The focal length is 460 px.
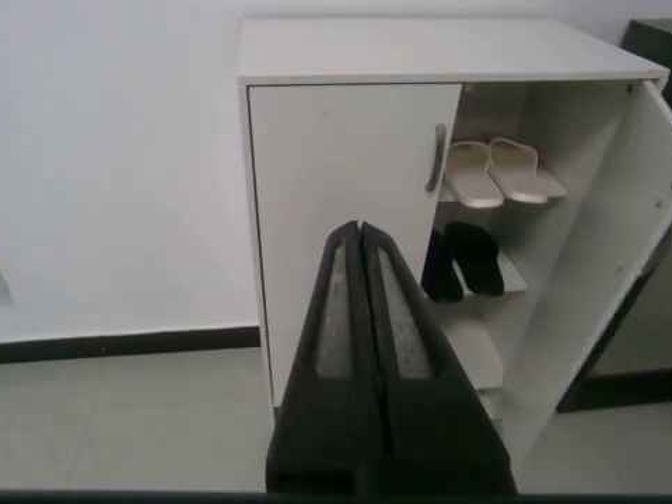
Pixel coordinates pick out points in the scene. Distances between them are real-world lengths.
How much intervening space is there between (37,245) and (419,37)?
34.19 inches

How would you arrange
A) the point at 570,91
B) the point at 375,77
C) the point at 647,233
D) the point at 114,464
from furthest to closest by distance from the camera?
the point at 114,464 > the point at 570,91 > the point at 647,233 > the point at 375,77

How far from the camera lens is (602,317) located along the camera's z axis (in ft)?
2.370

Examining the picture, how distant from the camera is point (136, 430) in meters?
1.047

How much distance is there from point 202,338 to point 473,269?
0.702 metres

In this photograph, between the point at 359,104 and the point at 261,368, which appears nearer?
the point at 359,104

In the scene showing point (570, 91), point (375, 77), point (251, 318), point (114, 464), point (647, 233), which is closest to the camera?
point (375, 77)

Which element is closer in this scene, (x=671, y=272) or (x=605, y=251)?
(x=605, y=251)

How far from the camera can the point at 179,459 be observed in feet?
3.299

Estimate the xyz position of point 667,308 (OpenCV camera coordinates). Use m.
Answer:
(0.668, 0.115, 0.934)

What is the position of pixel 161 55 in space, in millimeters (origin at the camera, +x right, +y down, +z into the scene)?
(-296, -334, 763)

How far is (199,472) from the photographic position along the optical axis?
3.243ft

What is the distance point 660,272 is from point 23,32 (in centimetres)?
116.6

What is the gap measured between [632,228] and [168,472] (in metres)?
1.002

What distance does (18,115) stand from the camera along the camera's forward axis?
786 millimetres

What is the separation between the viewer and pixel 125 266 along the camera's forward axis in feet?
3.347

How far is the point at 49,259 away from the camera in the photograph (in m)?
0.978

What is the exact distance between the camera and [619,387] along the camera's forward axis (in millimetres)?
1179

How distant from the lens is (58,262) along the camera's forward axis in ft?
3.235

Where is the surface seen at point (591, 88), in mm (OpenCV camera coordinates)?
(397, -254, 721)

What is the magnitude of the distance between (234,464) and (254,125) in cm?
79.4

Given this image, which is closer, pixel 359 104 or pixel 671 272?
pixel 359 104

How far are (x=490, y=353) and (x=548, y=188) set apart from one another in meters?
0.455
